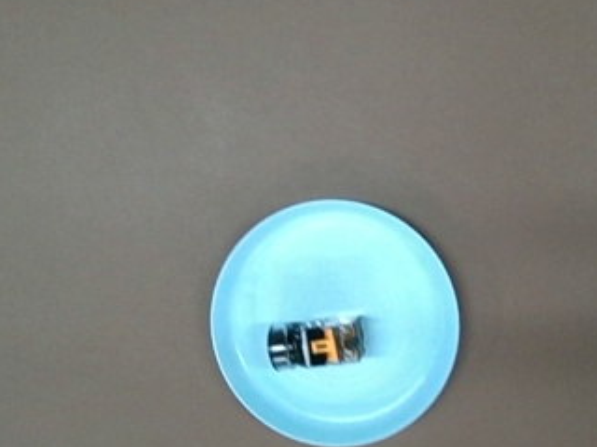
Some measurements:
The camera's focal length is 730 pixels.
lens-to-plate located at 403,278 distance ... 53.9 centimetres.
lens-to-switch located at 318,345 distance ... 51.8 centimetres.
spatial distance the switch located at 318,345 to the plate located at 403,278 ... 8.0 centimetres.
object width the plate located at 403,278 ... 18.6 centimetres.
